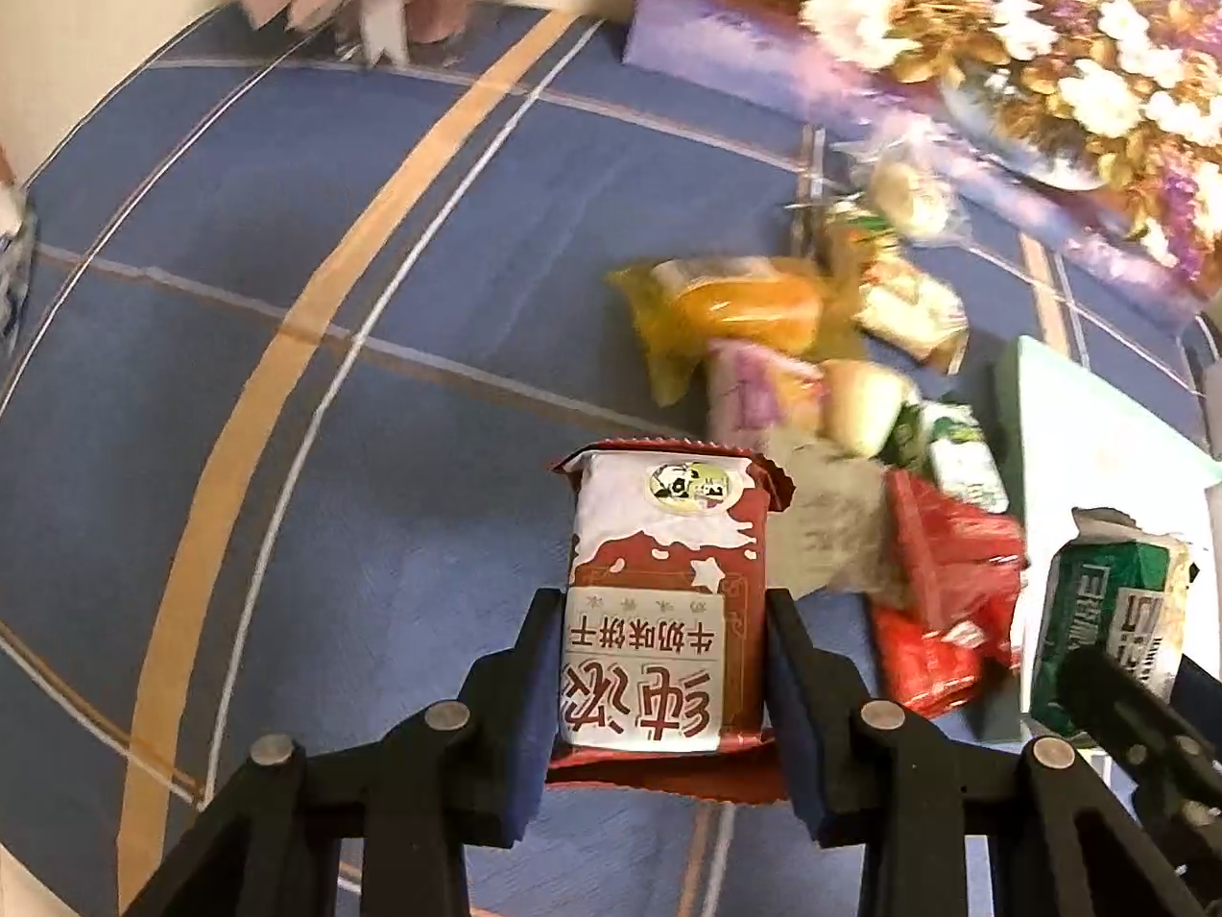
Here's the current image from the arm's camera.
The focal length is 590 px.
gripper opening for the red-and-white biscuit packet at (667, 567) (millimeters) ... 38
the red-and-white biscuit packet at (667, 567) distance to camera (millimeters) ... 112
